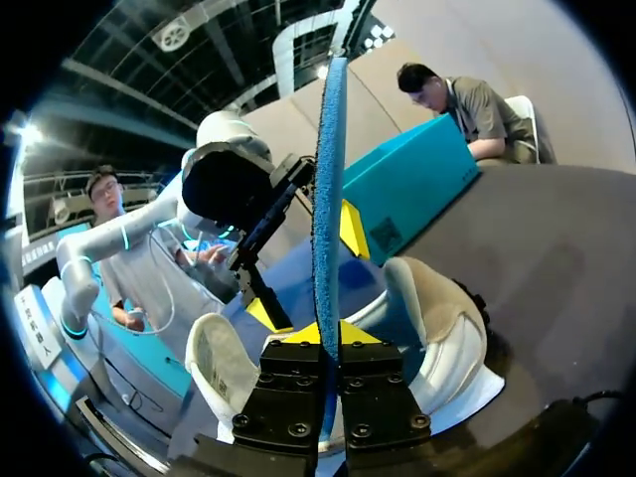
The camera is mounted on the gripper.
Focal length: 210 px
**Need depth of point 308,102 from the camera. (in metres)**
1.867 m

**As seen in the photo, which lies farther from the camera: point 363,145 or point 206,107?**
point 206,107

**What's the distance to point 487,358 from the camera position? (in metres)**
0.115 m

